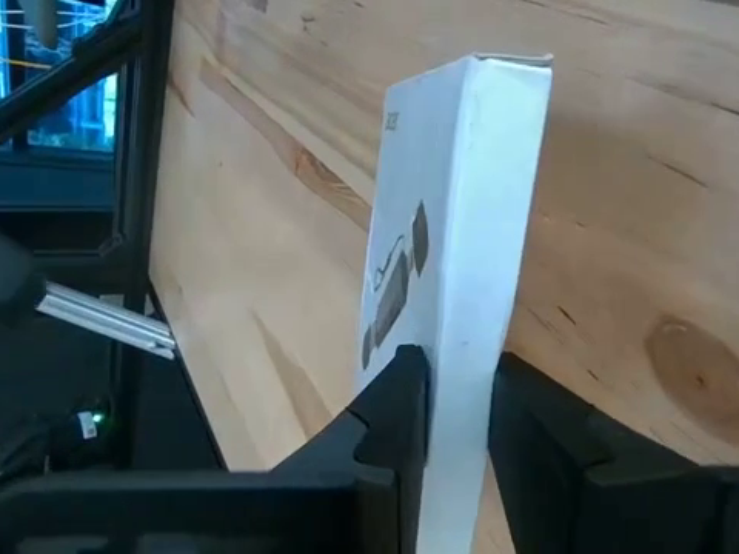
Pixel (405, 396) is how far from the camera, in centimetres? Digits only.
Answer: 7.9
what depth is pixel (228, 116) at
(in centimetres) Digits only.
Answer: 31.7
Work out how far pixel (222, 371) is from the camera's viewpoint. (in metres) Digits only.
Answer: 0.338
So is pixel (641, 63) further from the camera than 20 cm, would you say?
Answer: nope
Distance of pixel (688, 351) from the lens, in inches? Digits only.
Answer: 4.0
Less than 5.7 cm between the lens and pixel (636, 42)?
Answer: nope
